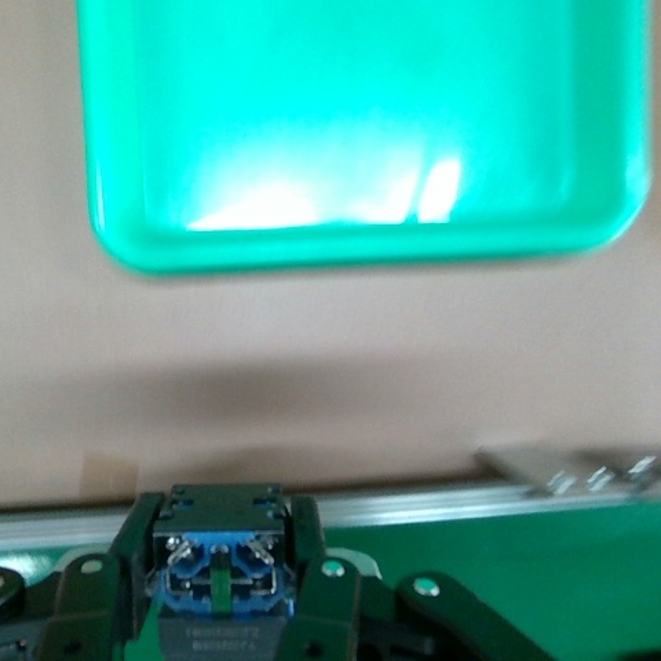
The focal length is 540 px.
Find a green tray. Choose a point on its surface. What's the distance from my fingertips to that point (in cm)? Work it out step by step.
Where the fingertips would meet: at (230, 526), depth ≈ 16.4 cm
Green tray: at (269, 134), depth ≈ 26.6 cm
Ahead = object depth - fingertip depth = 26.6 - 16.4 = 10.2 cm
Right of the fingertips ≈ 1.3 cm
Down from the fingertips ≈ -15.9 cm
Distance = sqrt(ahead^2 + right^2 + down^2) = sqrt(10.2^2 + 1.3^2 + (-15.9)^2) = 18.9 cm
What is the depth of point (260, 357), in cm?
27.1
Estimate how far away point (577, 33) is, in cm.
25.5
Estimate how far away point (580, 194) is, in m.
0.26
